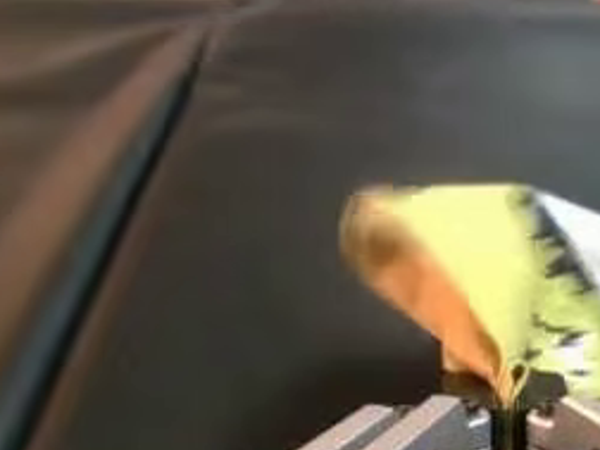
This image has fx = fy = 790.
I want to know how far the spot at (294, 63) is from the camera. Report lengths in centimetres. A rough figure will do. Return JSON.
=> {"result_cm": 50}
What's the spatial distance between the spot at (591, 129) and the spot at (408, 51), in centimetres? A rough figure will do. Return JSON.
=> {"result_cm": 14}
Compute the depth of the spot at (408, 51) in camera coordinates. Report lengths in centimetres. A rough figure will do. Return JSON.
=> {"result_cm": 51}
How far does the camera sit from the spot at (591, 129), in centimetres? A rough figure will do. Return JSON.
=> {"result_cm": 43}
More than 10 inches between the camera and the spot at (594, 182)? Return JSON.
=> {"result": true}
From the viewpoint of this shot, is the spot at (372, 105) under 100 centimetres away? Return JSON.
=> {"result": true}
